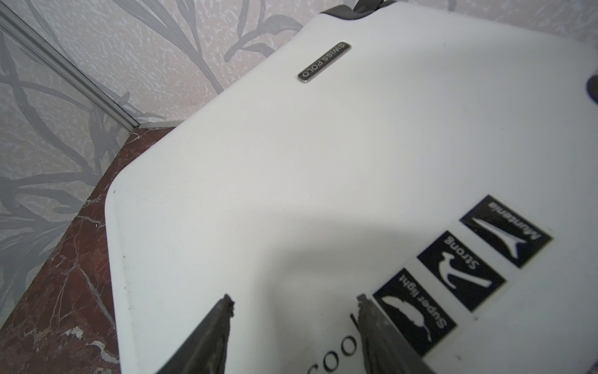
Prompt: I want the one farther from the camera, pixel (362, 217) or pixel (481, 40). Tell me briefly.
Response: Looks like pixel (481, 40).

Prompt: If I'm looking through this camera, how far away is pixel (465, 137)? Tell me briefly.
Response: Somewhere near 0.124 meters.

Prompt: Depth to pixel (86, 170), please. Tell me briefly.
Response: About 0.608 meters from the camera.

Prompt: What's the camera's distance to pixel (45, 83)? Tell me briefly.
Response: Depth: 0.525 meters.

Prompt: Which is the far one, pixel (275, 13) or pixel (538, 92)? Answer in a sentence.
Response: It's pixel (275, 13).

